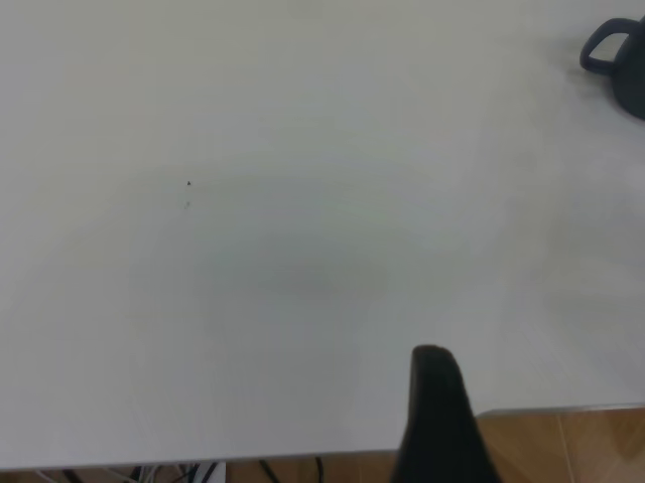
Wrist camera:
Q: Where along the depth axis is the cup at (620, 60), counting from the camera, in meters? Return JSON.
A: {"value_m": 0.556}
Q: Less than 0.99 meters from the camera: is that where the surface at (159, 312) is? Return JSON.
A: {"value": true}
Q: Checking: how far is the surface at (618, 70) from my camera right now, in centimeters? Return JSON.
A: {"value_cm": 56.1}
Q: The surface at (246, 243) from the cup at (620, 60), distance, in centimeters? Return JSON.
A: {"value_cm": 36.9}
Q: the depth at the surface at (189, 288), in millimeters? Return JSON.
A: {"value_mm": 507}
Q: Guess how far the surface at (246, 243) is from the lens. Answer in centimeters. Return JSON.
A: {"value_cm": 52.4}
